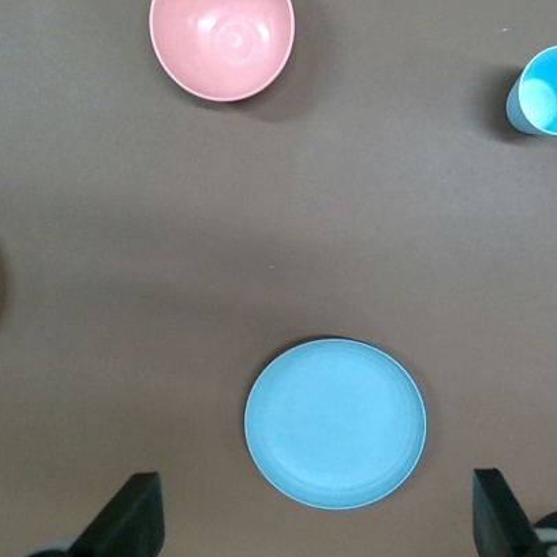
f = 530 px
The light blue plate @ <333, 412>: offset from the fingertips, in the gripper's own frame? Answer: 0.8 cm to the left, then 13.6 cm down, then 42.4 cm forward
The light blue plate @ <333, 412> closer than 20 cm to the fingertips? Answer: no
